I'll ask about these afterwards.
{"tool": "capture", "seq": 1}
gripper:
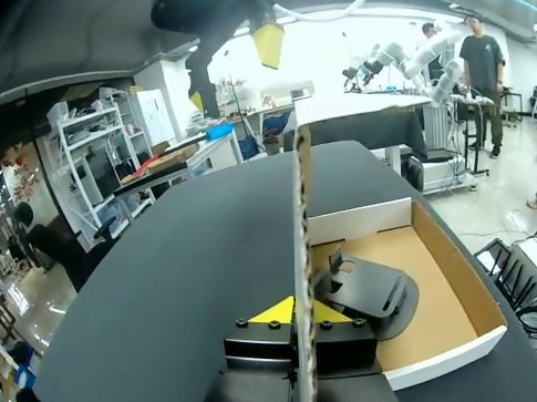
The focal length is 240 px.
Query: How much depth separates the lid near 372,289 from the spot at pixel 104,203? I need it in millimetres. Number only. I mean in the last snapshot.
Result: 2172
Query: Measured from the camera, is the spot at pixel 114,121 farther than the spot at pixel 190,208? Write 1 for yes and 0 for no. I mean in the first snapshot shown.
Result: 1
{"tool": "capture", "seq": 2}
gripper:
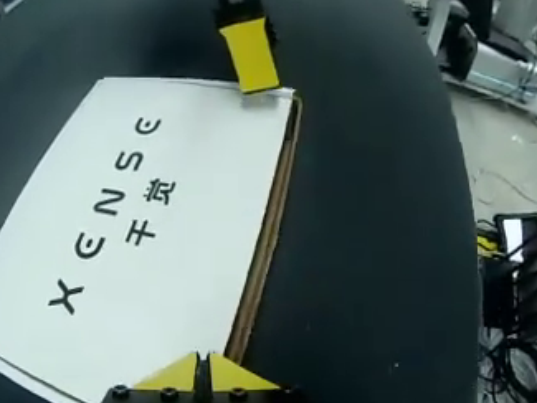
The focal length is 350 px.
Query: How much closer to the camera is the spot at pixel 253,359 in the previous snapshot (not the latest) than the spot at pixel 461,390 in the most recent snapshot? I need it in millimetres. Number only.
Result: 88
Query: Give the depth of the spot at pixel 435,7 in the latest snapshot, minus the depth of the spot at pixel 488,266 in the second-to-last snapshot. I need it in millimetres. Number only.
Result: 336
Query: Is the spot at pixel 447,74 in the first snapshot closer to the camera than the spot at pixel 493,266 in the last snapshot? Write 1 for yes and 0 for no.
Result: 0
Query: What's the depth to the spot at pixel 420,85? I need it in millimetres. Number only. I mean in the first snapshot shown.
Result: 1480
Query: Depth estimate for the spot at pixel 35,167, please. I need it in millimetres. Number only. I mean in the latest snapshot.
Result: 235
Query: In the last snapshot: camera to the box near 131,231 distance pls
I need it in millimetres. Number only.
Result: 198
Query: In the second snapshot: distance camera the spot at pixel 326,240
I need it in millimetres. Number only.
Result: 203
